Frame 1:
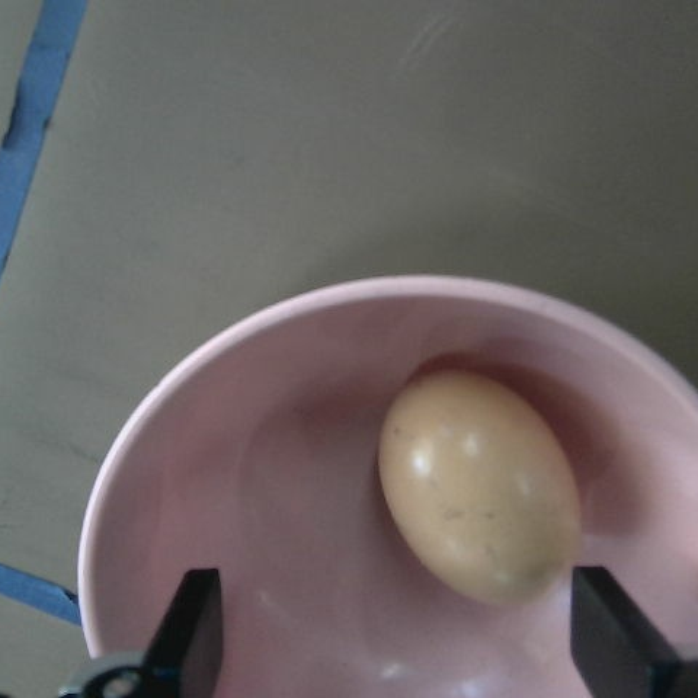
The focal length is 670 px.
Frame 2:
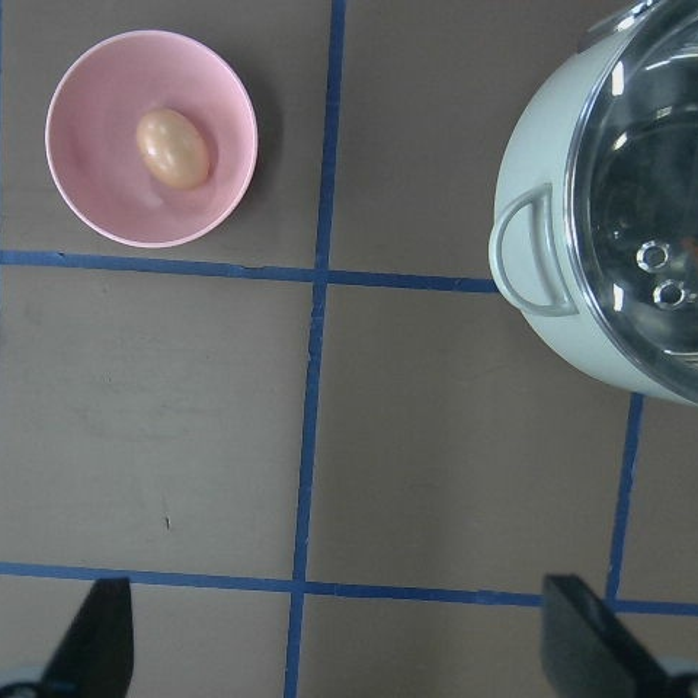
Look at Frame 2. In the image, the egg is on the left.
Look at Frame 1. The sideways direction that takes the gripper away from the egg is left.
